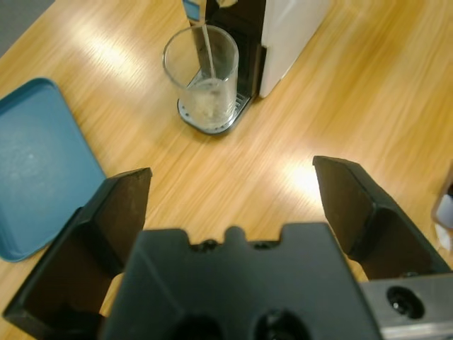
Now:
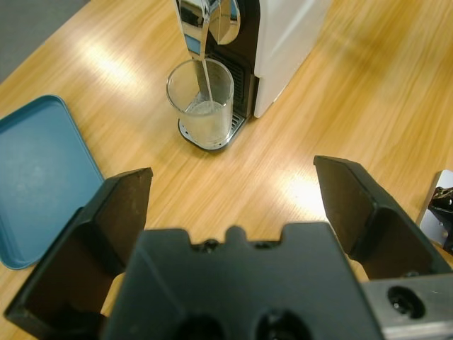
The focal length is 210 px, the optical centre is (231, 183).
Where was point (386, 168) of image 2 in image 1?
[403, 151]
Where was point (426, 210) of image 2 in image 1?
[444, 196]
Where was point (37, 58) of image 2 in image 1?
[28, 39]
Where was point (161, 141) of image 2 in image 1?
[159, 124]
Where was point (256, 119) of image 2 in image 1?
[262, 99]
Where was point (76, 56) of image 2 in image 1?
[68, 34]
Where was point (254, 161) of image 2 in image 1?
[260, 145]
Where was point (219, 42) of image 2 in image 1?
[221, 5]
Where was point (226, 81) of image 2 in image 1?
[230, 52]
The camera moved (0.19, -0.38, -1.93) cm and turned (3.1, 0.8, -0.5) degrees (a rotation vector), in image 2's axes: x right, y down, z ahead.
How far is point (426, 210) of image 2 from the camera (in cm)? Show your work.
Match in image 1: (444, 196)
Lens distortion: too large to triangulate
Estimated depth ≈ 28.9 cm
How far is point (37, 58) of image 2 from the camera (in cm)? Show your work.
Match in image 1: (28, 39)
Lens distortion: too large to triangulate
Estimated depth ≈ 36.8 cm
